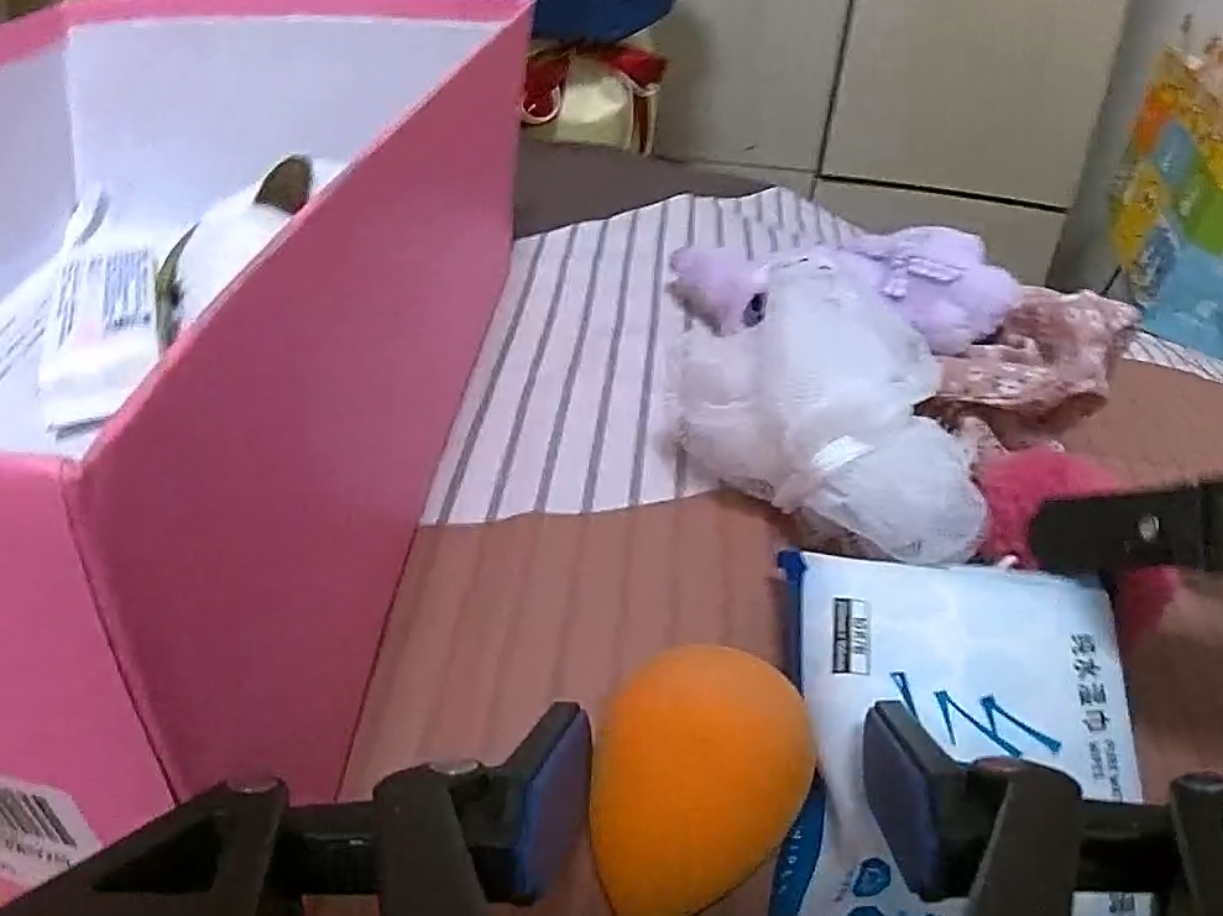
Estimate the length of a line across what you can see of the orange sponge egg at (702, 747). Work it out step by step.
Physical span: about 4.6 cm
Edges: (702, 645), (702, 909)
Apparent span = 909 - 645 = 264 px
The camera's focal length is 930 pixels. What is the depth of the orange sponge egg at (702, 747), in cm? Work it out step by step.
Distance from the camera = focal length * physical span / apparent span = 930 * 4.6 / 264 = 16.2 cm
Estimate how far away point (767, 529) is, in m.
0.253
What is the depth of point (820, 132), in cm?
98.0
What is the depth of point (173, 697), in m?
0.090
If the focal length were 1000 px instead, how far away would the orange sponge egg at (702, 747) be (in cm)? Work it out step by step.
Distance from the camera = focal length * physical span / apparent span = 1000 * 4.6 / 264 = 17.4 cm
